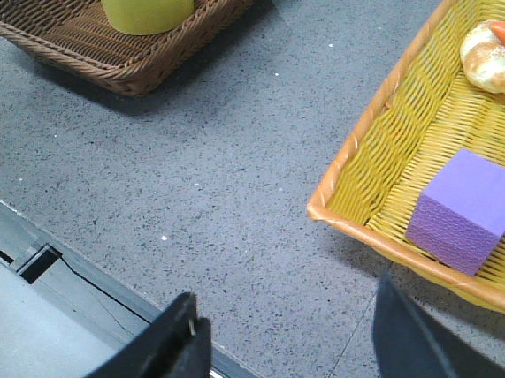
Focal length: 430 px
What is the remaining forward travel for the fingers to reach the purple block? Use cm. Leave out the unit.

18.6

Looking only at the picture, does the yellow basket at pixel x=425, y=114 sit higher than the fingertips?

yes

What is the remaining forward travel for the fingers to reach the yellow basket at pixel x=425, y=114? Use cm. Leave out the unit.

33.6

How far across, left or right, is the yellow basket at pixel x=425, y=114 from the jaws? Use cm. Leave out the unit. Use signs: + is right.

13.8

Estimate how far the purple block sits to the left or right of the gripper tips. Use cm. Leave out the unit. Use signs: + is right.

12.7

